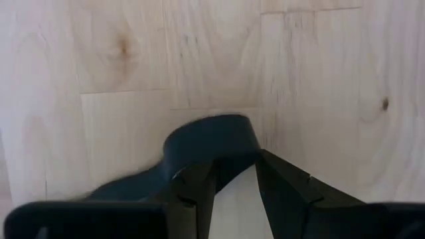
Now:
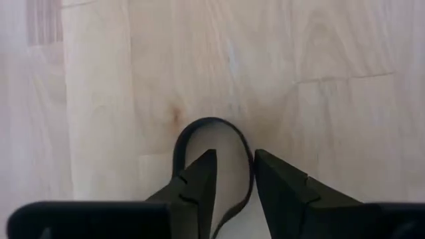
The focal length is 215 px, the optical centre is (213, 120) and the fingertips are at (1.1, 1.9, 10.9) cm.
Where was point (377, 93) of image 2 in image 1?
[342, 29]
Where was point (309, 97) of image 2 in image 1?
[272, 31]
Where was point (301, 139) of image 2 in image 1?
[261, 76]
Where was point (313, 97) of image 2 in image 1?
[277, 31]
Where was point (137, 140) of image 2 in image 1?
[78, 76]
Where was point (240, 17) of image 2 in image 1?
out of view
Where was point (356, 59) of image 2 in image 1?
out of view
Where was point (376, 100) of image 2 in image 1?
[340, 37]
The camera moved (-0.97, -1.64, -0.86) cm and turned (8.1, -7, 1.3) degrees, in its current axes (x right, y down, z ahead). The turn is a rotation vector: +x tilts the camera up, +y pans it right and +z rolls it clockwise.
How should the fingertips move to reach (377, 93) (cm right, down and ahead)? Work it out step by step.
In image 1: (342, 29)
Lens distortion: small
Corrected for the turn = (342, 29) rotated by (-8.1, 7, -1.3) degrees = (371, 54)
Disparity in y = 54 - 93 = -39 px
Pixels from centre = 54 - 120 = -66 px
Depth = (focal length * move down - pixels from centre * move ahead) / disparity = (215 * (-1.64) - (-66) * (-0.86)) / (-39) = (-352.6 - 56.76) / (-39) = -409.36 / (-39) = 10.5 cm
Right of the camera = (x - centre x) * depth / focal length = (377 - 213) * 10.5 / 215 = 8.0 cm
Down from the camera = (y - centre y) * depth / focal length = (93 - 120) * 10.5 / 215 = -1.3 cm
From the fingertips = (right, down, depth) - fingertips = (8.0, -1.3, 10.5) - (1.1, 1.9, 10.9) = (6.9, -3.2, -0.4) cm
Between the fingers? no
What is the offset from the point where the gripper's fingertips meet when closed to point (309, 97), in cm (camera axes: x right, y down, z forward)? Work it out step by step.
In image 1: (272, 31)
Lens distortion: small
Corrected for the turn = (272, 31) rotated by (-8.1, 7, -1.3) degrees = (296, 60)
Disparity in y = 60 - 97 = -37 px
Pixels from centre = 60 - 120 = -60 px
Depth = (focal length * move down - pixels from centre * move ahead) / disparity = (215 * (-1.64) - (-60) * (-0.86)) / (-37) = (-352.6 - 51.6) / (-37) = -404.2 / (-37) = 10.9 cm
Right of the camera = (x - centre x) * depth / focal length = (309 - 213) * 10.9 / 215 = 4.9 cm
Down from the camera = (y - centre y) * depth / focal length = (97 - 120) * 10.9 / 215 = -1.2 cm
From the fingertips = (right, down, depth) - fingertips = (4.9, -1.2, 10.9) - (1.1, 1.9, 10.9) = (3.8, -3.1, 0.0) cm
Between the fingers? no
